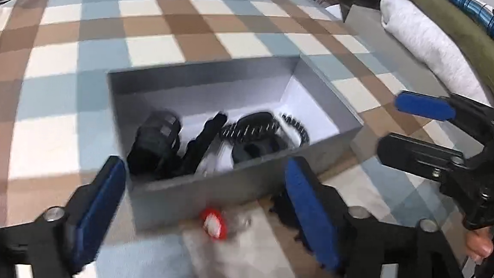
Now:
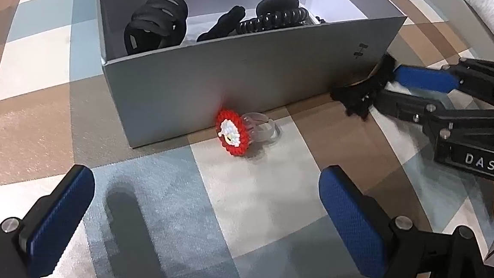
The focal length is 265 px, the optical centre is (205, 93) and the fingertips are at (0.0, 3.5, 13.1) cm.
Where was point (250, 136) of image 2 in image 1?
[228, 228]
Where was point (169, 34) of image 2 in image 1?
[166, 154]
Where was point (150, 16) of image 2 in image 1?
[152, 137]
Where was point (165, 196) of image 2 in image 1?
[163, 271]
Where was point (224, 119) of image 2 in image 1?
[207, 215]
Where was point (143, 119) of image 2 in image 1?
[149, 216]
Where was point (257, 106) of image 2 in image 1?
[234, 201]
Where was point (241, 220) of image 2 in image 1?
out of view
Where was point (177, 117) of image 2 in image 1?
[172, 213]
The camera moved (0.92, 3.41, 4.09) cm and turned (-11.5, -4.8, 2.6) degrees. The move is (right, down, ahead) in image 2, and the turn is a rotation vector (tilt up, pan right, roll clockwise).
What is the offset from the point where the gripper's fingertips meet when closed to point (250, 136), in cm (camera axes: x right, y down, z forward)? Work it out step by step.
In image 1: (228, 228)
Lens distortion: too large to triangulate
Estimated depth ≈ 13.9 cm
Right of the camera = (x − centre x) × depth ÷ focal length = (250 − 205) × 13.9 ÷ 265 = 2.4 cm
Down from the camera = (y − centre y) × depth ÷ focal length = (136 − 93) × 13.9 ÷ 265 = 2.3 cm
From the fingertips = (right, down, depth) − fingertips = (2.4, 2.3, 13.9) − (0.0, 3.5, 13.1) = (2.4, -1.2, 0.8) cm
If I closed now, would that point be between the fingertips? maybe
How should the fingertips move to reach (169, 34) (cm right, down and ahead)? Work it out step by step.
In image 1: (166, 154)
Lens distortion: small
Corrected for the turn = (166, 154) rotated by (11.5, 4.8, -2.6) degrees = (191, 101)
Shift in y = 101 − 34 = 67 px
Pixels from centre = 101 − 93 = 8 px
Depth = (focal length × move down − pixels from centre × move ahead) ÷ shift = (265 × 3.41 − 8 × 4.09) ÷ 67 = (903.65 − 32.72) ÷ 67 = 870.93 ÷ 67 = 13.0 cm
Right of the camera = (x − centre x) × depth ÷ focal length = (169 − 205) × 13.0 ÷ 265 = -1.8 cm
Down from the camera = (y − centre y) × depth ÷ focal length = (34 − 93) × 13.0 ÷ 265 = -2.9 cm
From the fingertips = (right, down, depth) − fingertips = (-1.8, -2.9, 13.0) − (0.0, 3.5, 13.1) = (-1.8, -6.4, -0.1) cm
If I closed now, would that point be between the fingertips? no
